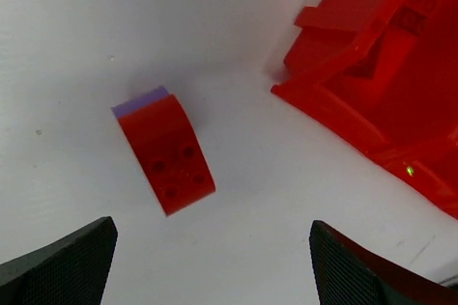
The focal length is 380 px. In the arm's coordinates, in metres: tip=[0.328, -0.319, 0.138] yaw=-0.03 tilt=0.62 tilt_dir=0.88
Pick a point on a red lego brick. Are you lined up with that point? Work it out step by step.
Red lego brick: pixel (159, 132)
Spot straight below the gripper: (173, 175)
Error right in the picture ≈ -0.005 m
Error up in the picture ≈ 0.022 m
Picture right, in the arm's axes = (cos(yaw), sin(yaw)) = (cos(-0.03), sin(-0.03)) = (1.000, -0.030)
Picture up, in the arm's axes = (-sin(yaw), cos(yaw)) = (0.030, 1.000)
Move = error right × picture right + error up × picture up = -0.005 × (1.000, -0.030) + 0.022 × (0.030, 1.000) = (-0.004, 0.022) m
New position = tip + move = (0.328, -0.319) + (-0.004, 0.022) = (0.324, -0.297) m
Distance to move = √((-0.004)² + 0.022²) = 0.022 m
Lined up (within 0.02 m)? 0.022 ≥ 0.02, so no
